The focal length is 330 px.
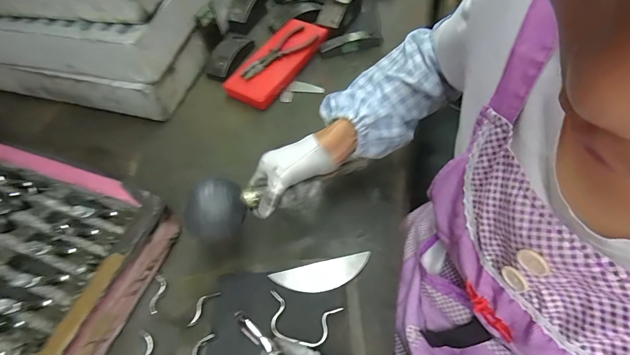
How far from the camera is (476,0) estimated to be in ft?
0.954

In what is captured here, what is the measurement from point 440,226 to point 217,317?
0.997ft

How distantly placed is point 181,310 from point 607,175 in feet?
1.545

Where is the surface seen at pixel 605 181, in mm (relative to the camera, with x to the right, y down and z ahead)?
(172, 2, 197)

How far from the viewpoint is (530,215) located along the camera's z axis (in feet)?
0.706

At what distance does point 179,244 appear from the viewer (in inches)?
19.82

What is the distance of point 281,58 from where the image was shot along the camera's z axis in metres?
0.687

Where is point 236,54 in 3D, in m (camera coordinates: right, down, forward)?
(-0.169, -0.262, 0.710)

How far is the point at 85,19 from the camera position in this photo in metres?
0.537

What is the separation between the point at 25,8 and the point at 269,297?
0.591m

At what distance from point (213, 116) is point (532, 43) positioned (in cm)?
55.8

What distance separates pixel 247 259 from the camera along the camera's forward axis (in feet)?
1.618

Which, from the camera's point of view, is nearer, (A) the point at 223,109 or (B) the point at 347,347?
(B) the point at 347,347

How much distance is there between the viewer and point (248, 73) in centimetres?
66.3

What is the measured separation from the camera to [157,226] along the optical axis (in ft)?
1.493

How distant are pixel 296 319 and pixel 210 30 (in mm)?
667

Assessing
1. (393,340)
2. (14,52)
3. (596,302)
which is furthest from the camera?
(14,52)

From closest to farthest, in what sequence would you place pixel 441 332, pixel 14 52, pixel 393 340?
pixel 441 332
pixel 393 340
pixel 14 52

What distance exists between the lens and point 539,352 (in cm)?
24.4

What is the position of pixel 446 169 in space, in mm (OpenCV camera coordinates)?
(128, -8, 323)

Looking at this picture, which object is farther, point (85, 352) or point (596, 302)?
point (85, 352)

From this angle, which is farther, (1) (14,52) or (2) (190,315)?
(1) (14,52)

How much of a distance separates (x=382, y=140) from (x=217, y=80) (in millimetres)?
424
